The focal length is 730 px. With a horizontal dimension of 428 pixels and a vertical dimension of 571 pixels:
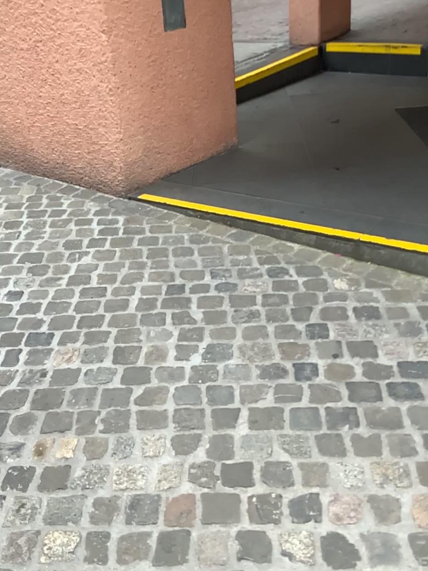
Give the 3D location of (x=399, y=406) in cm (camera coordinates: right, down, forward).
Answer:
(54, 35, 214)

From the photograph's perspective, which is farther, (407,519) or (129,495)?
(129,495)

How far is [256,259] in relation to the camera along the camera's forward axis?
2.91 meters

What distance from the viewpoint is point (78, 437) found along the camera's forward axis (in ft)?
6.95

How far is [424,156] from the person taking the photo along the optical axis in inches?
147

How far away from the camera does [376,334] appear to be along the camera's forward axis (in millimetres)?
2433

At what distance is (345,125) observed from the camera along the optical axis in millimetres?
4381

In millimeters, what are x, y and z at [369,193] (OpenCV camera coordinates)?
(693, -409, 3269)

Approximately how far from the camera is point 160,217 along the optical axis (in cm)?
331

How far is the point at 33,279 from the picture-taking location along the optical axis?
9.51 ft

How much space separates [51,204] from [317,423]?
1961mm

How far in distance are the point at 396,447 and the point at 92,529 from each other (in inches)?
33.1

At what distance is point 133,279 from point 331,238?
0.81 metres

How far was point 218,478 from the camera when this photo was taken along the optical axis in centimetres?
195

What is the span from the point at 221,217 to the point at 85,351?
3.39ft

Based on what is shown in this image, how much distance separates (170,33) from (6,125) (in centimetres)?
102

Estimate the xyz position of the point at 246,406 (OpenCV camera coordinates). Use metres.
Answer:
(0.10, 0.36, 2.18)

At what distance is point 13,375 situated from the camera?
7.78 feet

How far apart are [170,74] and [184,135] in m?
0.33
